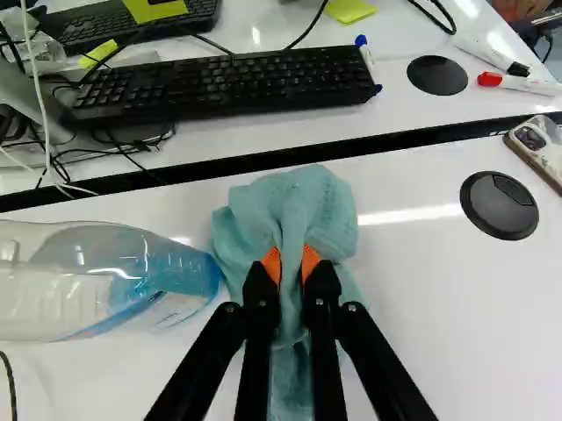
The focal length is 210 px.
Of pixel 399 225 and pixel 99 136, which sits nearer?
pixel 399 225

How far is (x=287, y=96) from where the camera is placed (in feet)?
0.938

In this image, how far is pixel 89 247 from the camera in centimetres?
11.4

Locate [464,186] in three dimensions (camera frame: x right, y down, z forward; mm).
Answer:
(219, -40, 258)

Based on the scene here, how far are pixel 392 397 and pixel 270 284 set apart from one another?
2.91 inches

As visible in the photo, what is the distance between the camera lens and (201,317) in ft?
0.729

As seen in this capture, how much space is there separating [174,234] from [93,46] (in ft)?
1.416

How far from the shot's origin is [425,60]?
33.1 centimetres

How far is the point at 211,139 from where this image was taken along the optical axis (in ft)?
0.992

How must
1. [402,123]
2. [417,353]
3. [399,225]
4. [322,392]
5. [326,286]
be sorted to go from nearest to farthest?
[322,392], [326,286], [417,353], [399,225], [402,123]

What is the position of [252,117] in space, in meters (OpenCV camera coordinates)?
(-0.054, -0.150, 0.311)

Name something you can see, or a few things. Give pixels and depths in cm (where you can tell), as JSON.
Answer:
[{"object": "bunched green towel", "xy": [286, 207], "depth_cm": 15.4}, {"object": "phone", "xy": [539, 145]}, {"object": "round black cable cover", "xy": [499, 205]}, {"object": "keyboard", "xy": [229, 82], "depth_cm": 30.1}]

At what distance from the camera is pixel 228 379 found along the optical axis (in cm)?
20.1

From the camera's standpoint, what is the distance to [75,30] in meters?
0.394

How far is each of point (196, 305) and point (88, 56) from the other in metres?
0.455

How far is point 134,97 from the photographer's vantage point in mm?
295

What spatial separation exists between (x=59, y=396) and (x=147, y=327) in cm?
15.4

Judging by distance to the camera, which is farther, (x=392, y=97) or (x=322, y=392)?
(x=392, y=97)
